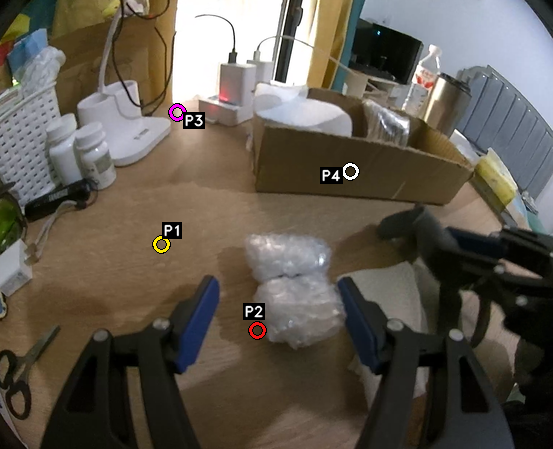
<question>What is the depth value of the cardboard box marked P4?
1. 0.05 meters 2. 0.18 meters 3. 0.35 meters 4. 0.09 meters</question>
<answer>2</answer>
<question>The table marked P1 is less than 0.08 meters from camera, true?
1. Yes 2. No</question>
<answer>2</answer>
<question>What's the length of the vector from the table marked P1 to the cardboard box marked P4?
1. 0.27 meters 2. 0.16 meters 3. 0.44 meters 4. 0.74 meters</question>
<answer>2</answer>
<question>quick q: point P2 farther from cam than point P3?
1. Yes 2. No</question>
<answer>2</answer>
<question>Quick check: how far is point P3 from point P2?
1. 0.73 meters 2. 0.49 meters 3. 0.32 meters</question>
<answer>3</answer>
